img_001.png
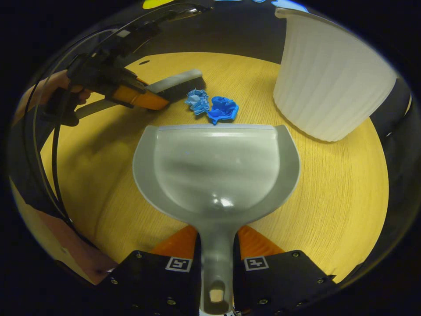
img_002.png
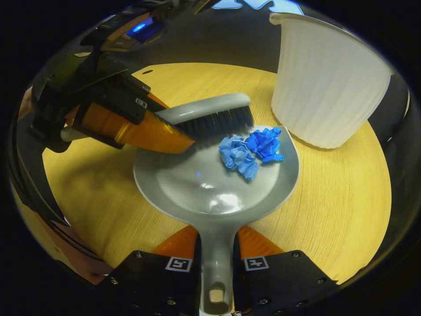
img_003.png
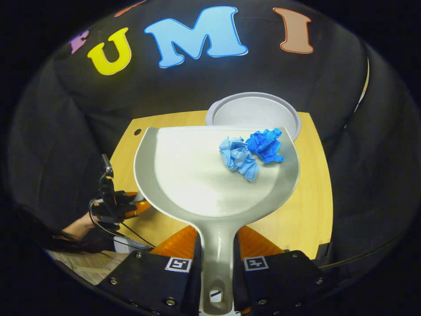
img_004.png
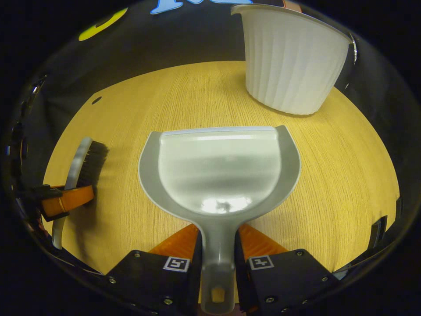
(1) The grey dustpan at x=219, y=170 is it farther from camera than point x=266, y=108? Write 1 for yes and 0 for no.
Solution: 0
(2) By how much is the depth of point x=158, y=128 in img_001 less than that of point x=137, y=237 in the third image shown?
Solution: 7.2 inches
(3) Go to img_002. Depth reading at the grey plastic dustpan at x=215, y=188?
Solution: approximately 6.6 inches
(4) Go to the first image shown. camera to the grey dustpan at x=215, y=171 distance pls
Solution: approximately 6.9 inches
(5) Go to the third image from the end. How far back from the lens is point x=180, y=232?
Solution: approximately 4.4 inches
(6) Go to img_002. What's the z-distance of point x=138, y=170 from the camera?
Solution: approximately 5.8 inches
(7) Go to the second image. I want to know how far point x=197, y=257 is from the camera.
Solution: approximately 3.0 inches
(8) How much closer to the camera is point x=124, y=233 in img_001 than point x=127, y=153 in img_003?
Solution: 17.8 inches
